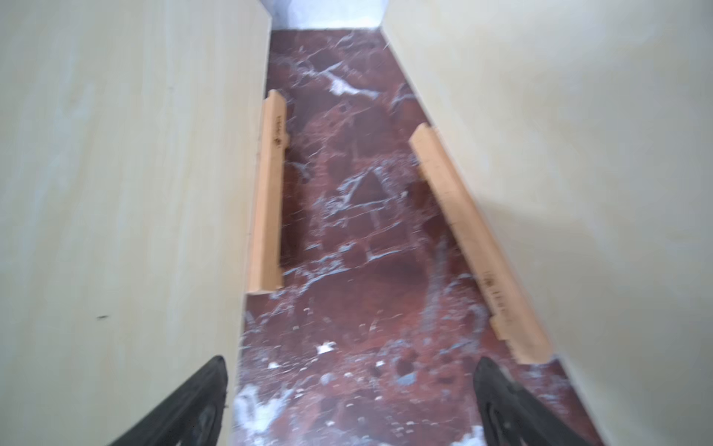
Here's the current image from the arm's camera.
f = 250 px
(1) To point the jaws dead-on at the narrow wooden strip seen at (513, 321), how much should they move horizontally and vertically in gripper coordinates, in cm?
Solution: right 11.7 cm, down 4.9 cm
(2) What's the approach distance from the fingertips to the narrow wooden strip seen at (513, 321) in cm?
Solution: 7.0 cm
